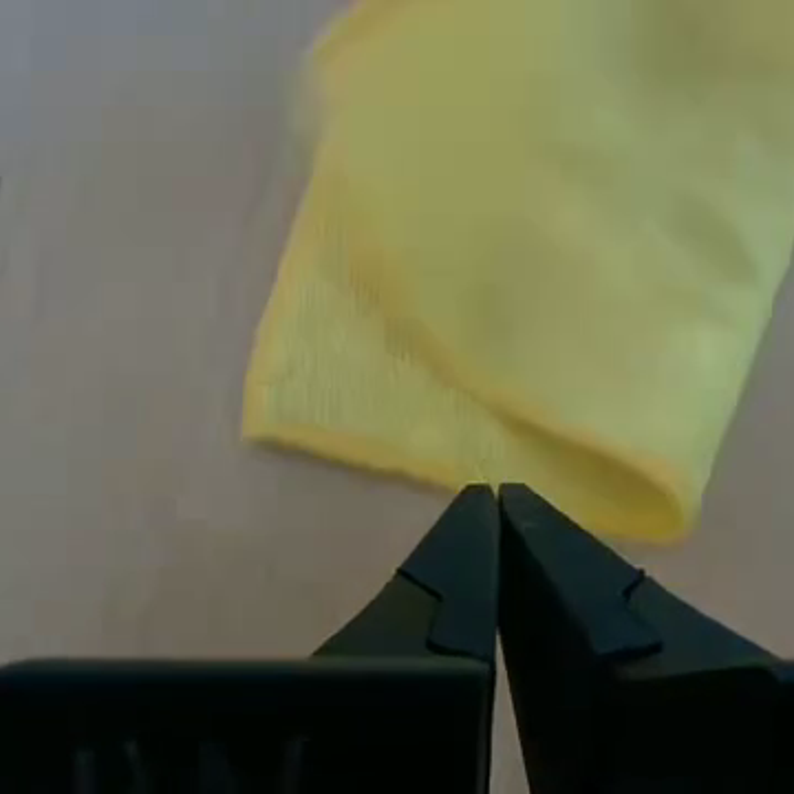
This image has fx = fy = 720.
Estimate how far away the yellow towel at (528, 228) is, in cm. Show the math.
Real span ≈ 14.5 cm
Edges: (309, 185), (778, 277)
Apparent span = √((778 - 309)² + (277 - 185)²) = 478 px
Depth = focal length · real span / apparent span = 720 · 14.5 / 478 = 21.8 cm
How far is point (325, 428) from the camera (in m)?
0.18
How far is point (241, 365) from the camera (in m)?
0.19
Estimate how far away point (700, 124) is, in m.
0.23
